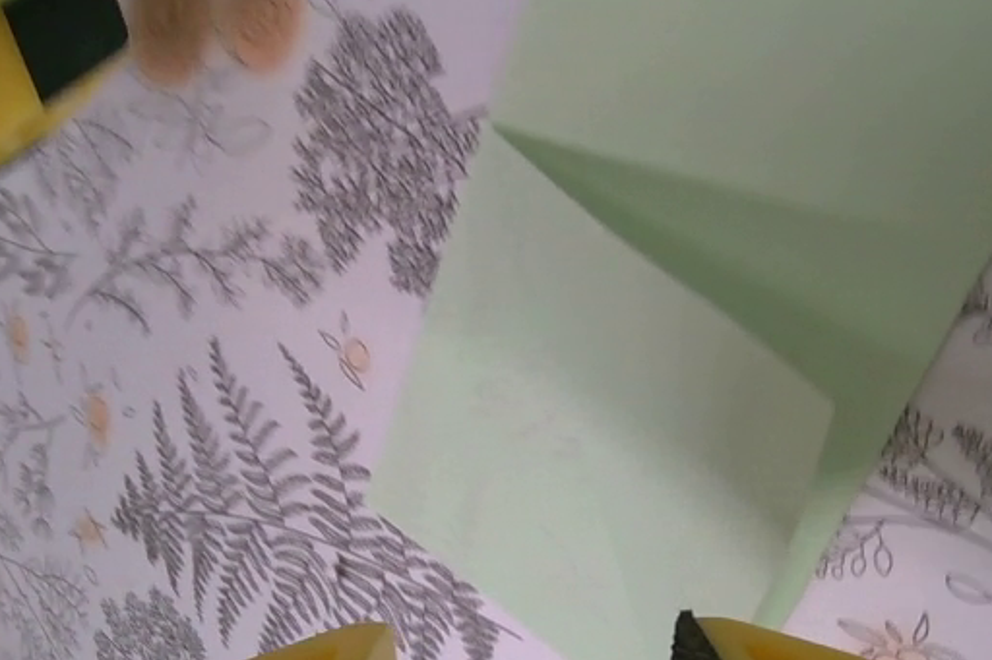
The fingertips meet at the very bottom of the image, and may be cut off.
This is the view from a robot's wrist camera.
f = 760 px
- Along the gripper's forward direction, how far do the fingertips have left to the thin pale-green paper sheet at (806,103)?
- Something like 5.9 centimetres.
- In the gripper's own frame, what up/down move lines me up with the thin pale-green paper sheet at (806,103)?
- Move 5.9 centimetres up.
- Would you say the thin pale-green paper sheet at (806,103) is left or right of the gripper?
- Should be right.
